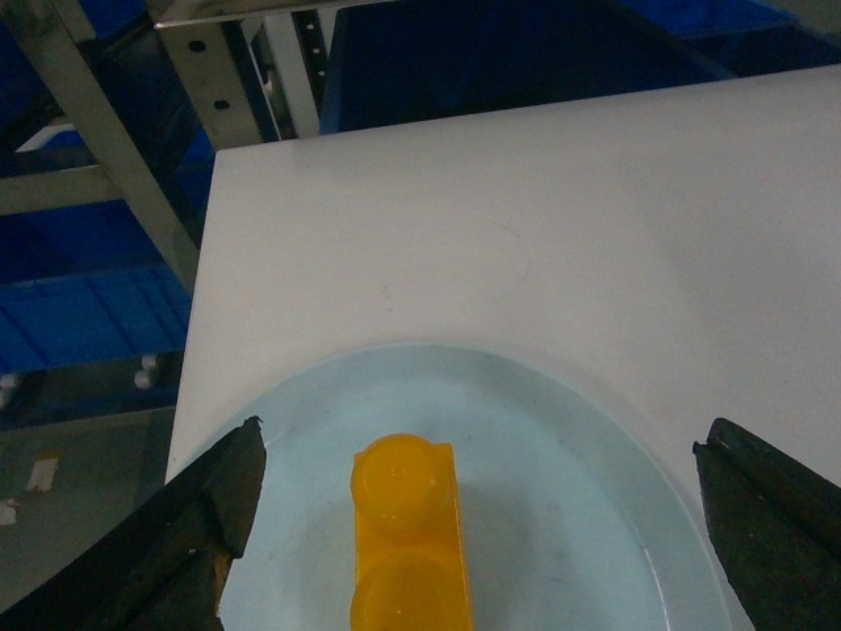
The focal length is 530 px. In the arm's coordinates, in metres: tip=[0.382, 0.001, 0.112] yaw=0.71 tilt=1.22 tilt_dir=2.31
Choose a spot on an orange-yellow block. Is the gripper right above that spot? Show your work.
Orange-yellow block: at (409, 539)
Spot straight below the gripper: (484, 579)
Gap right in the image ≈ -0.019 m
Gap up in the image ≈ -0.001 m
Image right, in the arm's axes = (cos(yaw), sin(yaw)) = (cos(0.71), sin(0.71)) = (0.758, 0.652)
Image up, in the arm's axes = (-sin(yaw), cos(yaw)) = (-0.652, 0.758)
Move = gap right × image right + gap up × image up = -0.019 × (0.758, 0.652) + (-0.001) × (-0.652, 0.758) = (-0.014, -0.013) m
Goal = tip + move = (0.382, 0.001) + (-0.014, -0.013) = (0.368, -0.012) m
Length of the move = √((-0.014)² + (-0.013)²) = 0.019 m
Lined up (within 0.02 m)? 0.019 < 0.02, so yes
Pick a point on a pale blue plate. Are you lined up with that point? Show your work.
Pale blue plate: at (578, 527)
Spot straight below the gripper: (484, 579)
Gap right in the image ≈ 0.033 m
Gap up in the image ≈ 0.015 m
Image right, in the arm's axes = (cos(yaw), sin(yaw)) = (cos(0.71), sin(0.71)) = (0.758, 0.652)
Image up, in the arm's axes = (-sin(yaw), cos(yaw)) = (-0.652, 0.758)
Move = gap right × image right + gap up × image up = 0.033 × (0.758, 0.652) + 0.015 × (-0.652, 0.758) = (0.015, 0.033) m
Goal = tip + move = (0.382, 0.001) + (0.015, 0.033) = (0.397, 0.034) m
Length of the move = √(0.015² + 0.033²) = 0.036 m
Lined up (within 0.02 m)? 0.036 ≥ 0.02, so no
